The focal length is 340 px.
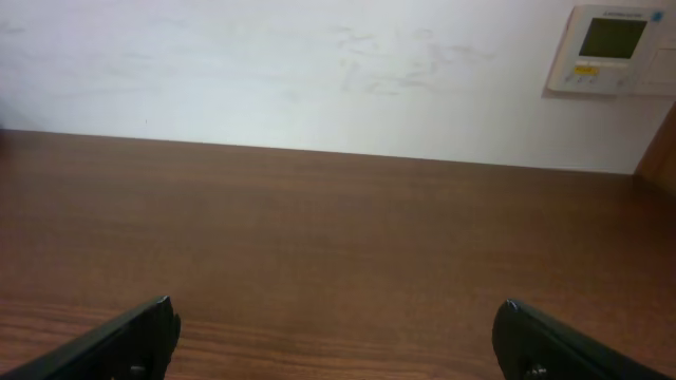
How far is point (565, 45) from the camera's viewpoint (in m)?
0.519

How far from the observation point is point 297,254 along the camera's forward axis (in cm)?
37.6

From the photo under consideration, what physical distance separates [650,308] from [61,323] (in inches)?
21.32

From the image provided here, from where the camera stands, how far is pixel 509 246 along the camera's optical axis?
41.2 cm

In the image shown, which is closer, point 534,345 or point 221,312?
point 534,345

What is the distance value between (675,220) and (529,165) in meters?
0.210

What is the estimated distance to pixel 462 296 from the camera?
337mm

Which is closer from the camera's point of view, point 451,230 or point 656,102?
point 451,230

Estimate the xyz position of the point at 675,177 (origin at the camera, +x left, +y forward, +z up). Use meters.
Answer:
(-0.577, 0.576, 0.019)

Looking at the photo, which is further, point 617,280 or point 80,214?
point 80,214

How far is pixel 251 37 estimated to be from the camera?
21.16 inches

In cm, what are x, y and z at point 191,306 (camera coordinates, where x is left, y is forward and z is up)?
(12.8, 30.5, -10.5)

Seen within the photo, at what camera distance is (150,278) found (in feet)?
1.087

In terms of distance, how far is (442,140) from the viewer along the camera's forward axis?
0.609 m

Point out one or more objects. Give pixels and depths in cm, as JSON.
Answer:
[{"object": "white wall", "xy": [317, 74], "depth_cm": 56.2}, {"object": "control panel", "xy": [613, 48], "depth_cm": 51.6}]

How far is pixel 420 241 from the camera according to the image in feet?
1.348

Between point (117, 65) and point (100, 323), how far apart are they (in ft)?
1.497

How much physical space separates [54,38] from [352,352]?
65.8cm
